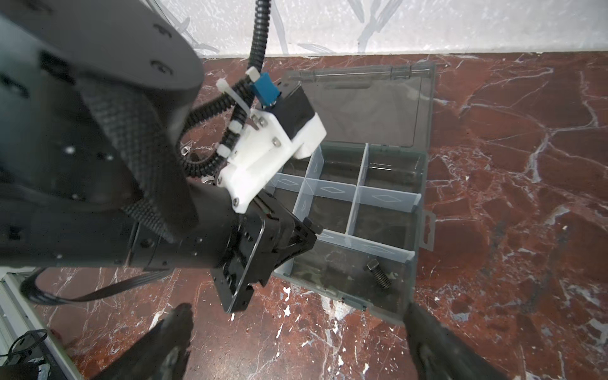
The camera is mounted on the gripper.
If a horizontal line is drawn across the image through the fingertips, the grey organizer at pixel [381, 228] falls above it.
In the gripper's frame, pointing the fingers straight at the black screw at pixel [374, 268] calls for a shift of 0.098 m right and 0.107 m down.
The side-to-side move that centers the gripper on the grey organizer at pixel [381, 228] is 0.121 m right.
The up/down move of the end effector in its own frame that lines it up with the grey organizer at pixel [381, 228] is 0.089 m down.
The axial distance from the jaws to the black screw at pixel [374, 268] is 0.130 m.
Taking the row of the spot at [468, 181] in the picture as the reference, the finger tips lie below it.
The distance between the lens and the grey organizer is 0.297 m.
